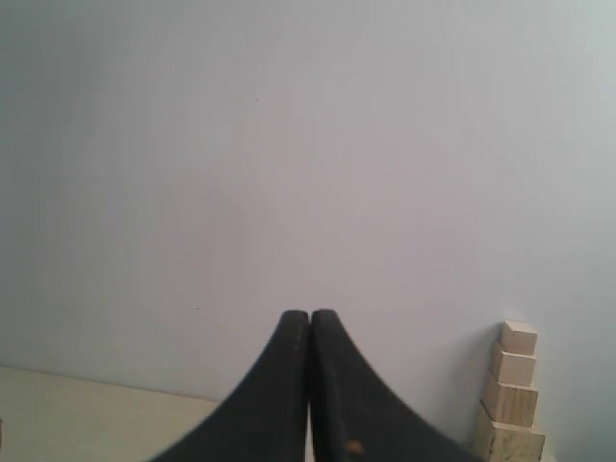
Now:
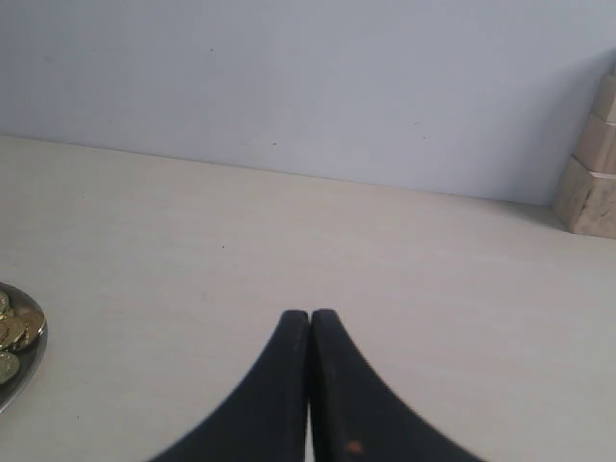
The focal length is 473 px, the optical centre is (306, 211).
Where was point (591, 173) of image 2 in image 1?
[492, 423]
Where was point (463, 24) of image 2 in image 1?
[386, 302]
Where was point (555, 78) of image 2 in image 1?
[458, 343]
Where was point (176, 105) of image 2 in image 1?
[165, 349]
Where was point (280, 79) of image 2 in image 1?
[251, 333]
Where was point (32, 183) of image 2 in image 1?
[38, 426]
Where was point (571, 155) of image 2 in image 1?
[480, 402]
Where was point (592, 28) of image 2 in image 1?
[479, 310]
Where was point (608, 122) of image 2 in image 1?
[499, 382]
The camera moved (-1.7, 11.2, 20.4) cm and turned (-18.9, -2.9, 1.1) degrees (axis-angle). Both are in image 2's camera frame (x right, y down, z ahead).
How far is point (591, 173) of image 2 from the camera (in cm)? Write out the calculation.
In image 1: (492, 423)
Lens distortion: small
With the camera's turn undone = (492, 423) rotated by (18.9, 2.9, -1.1) degrees = (506, 253)
Shift in x = 506 - 591 = -85 px
Pixels from centre = 506 - 306 = 200 px
Depth = (focal length * move right - pixels from centre * move ahead) / shift = (473 * (-1.7) - 200 * 20.4) / (-85) = (-804.1 - 4080) / (-85) = -4884.1 / (-85) = 57.5 cm
